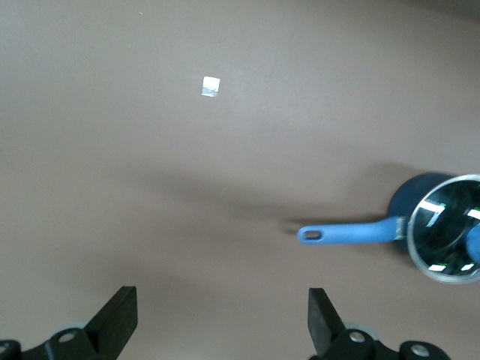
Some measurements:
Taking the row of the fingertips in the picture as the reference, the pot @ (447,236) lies above it.
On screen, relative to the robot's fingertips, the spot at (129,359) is lower.
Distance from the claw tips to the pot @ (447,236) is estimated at 0.44 m.
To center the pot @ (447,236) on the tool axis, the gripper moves 0.33 m to the right and 0.05 m down.
